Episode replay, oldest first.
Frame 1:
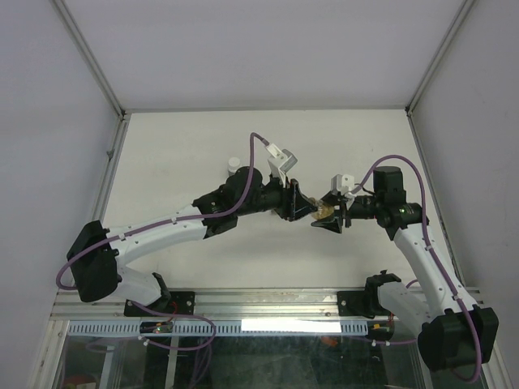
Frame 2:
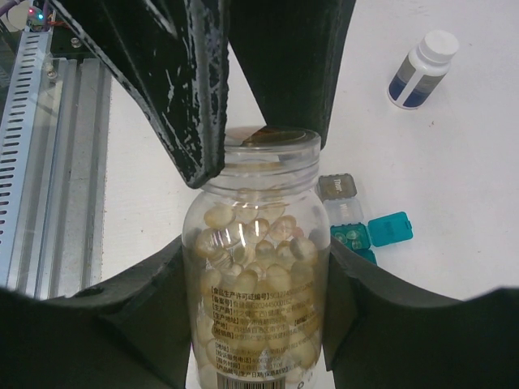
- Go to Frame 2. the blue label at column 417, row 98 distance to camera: 15.6 inches
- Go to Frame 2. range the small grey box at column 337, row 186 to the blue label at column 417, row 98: 6.8 inches
